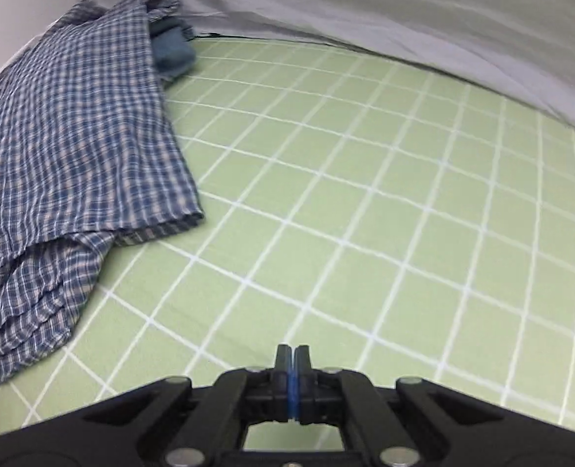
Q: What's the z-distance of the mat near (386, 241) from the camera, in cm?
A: about 20.7 cm
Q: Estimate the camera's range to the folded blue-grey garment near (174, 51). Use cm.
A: about 33.0 cm
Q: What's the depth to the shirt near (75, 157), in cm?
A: about 25.4 cm
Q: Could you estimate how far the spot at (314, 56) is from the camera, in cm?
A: about 36.3 cm
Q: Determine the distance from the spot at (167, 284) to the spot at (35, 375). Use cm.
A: about 10.5 cm
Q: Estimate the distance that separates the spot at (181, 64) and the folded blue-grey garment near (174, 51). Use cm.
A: about 1.7 cm
